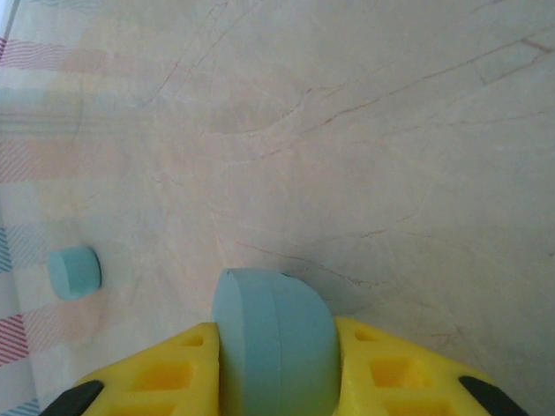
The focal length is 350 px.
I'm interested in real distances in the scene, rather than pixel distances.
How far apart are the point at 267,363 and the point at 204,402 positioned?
15 mm

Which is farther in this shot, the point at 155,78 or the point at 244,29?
the point at 155,78

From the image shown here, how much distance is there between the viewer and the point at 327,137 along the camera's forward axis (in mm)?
103

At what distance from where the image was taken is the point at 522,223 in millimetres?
72

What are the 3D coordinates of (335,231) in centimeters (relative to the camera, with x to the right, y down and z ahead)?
(1.8, 0.7, 10.5)

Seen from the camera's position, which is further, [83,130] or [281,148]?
[83,130]

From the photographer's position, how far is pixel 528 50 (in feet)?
0.222

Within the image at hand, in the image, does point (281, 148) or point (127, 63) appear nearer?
point (281, 148)

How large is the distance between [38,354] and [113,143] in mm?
520

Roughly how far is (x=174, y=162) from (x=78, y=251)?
0.152 meters

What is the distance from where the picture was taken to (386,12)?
8.6 centimetres

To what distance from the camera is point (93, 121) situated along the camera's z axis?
0.232 metres

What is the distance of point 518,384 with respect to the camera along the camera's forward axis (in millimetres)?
77

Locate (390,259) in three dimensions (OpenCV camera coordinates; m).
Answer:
(0.031, 0.014, 0.094)

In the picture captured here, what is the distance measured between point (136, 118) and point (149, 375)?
0.153 meters

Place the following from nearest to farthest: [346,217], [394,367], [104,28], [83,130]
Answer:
[394,367], [346,217], [104,28], [83,130]

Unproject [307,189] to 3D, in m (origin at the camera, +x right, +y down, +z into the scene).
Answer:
(0.010, -0.006, 0.111)

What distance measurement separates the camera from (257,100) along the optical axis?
12.1cm

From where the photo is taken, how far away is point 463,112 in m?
0.077

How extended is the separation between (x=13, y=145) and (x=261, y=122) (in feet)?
1.553

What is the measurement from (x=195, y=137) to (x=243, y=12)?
54mm

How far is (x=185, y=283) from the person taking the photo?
0.572ft

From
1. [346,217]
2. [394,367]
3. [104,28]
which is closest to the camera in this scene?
[394,367]
